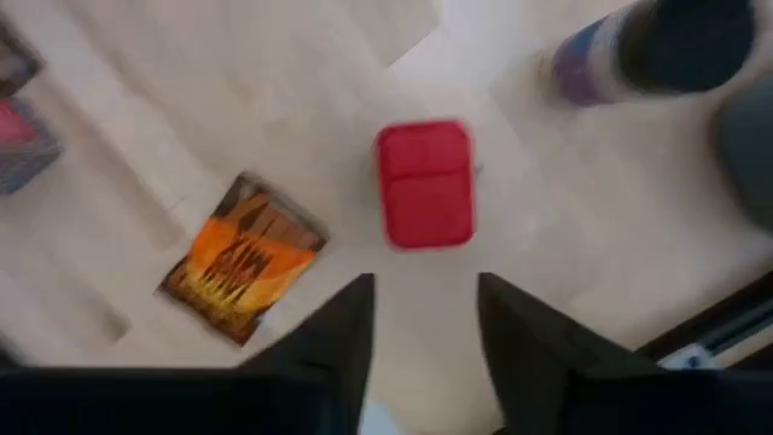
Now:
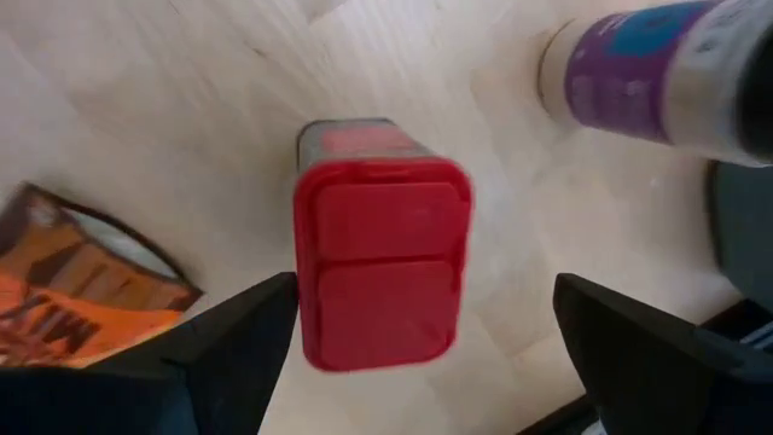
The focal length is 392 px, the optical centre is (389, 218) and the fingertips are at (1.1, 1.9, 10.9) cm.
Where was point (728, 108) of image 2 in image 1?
[612, 67]
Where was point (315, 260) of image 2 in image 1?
[387, 175]
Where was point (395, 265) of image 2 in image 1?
[429, 177]
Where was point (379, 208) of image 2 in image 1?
[418, 145]
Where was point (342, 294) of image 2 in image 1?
[403, 195]
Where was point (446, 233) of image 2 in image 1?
[456, 157]
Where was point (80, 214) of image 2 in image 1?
[266, 188]
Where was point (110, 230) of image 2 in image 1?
[282, 199]
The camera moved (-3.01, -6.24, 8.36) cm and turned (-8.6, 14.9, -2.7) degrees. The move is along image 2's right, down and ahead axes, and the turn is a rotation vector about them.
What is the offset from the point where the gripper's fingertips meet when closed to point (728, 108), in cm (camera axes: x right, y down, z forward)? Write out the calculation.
Match in image 1: (612, 67)
Lens distortion: small
Without the rotation = (612, 67) rotated by (8.6, -14.9, 2.7) degrees = (509, 24)
Parallax in x = 509 - 728 = -219 px
Pixels from centre = 509 - 389 = 120 px
Depth = (focal length · move right - pixels from centre · move ahead) / parallax = (392 · (-3.01) - 120 · 8.36) / (-219) = (-1179.92 - 1003.2) / (-219) = -2183.12 / (-219) = 10.0 cm
Right of the camera = (x - centre x) · depth / focal length = (728 - 389) · 10.0 / 392 = 8.6 cm
Down from the camera = (y - centre y) · depth / focal length = (108 - 218) · 10.0 / 392 = -2.8 cm
Offset = (right, down, depth) - fingertips = (8.6, -2.8, 10.0) - (1.1, 1.9, 10.9) = (7.5, -4.7, -0.9) cm
Between the fingers? no
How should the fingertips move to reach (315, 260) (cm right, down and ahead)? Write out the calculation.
Match in image 1: (387, 175)
Lens distortion: small
Without the rotation = (387, 175) rotated by (8.6, -14.9, 2.7) degrees = (284, 108)
Parallax in y = 108 - 260 = -152 px
Pixels from centre = 108 - 218 = -110 px
Depth = (focal length · move down - pixels from centre · move ahead) / parallax = (392 · (-6.24) - (-110) · 8.36) / (-152) = (-2446.08 - (-919.6)) / (-152) = -1526.48 / (-152) = 10.0 cm
Right of the camera = (x - centre x) · depth / focal length = (315 - 389) · 10.0 / 392 = -1.9 cm
Down from the camera = (y - centre y) · depth / focal length = (260 - 218) · 10.0 / 392 = 1.1 cm
Offset = (right, down, depth) - fingertips = (-1.9, 1.1, 10.0) - (1.1, 1.9, 10.9) = (-3.0, -0.8, -0.9) cm
Between the fingers? maybe
